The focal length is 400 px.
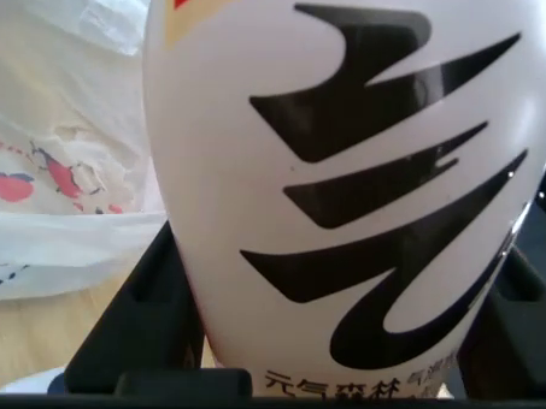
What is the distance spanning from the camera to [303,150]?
0.055 m

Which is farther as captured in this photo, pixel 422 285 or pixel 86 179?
pixel 86 179

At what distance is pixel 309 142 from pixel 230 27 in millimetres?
19

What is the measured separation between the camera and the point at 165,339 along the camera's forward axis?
0.241ft

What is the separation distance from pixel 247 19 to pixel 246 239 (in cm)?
3.3

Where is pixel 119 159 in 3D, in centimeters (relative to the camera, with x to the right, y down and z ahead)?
(-16.8, -5.0, 44.3)

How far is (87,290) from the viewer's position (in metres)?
0.313

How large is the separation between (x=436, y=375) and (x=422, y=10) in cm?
7.3

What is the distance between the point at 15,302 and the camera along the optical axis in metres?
0.249

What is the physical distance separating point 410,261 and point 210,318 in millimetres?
43

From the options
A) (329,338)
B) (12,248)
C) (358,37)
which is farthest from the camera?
(12,248)

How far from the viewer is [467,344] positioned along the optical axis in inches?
3.43

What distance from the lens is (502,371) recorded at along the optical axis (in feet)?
0.236

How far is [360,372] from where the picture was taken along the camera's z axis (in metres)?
0.076

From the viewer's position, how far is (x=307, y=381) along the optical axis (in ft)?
0.262

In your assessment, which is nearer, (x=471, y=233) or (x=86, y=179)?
(x=471, y=233)

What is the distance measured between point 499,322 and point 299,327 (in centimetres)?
3.9

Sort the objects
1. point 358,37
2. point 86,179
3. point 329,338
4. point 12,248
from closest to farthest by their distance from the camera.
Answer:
point 358,37
point 329,338
point 12,248
point 86,179

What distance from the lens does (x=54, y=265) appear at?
21.9 cm

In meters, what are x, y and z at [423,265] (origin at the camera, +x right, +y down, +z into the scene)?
(0.025, 0.010, 0.063)

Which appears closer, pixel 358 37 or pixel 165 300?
pixel 358 37

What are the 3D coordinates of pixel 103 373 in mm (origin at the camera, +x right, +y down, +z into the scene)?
(-28, 28, 67)
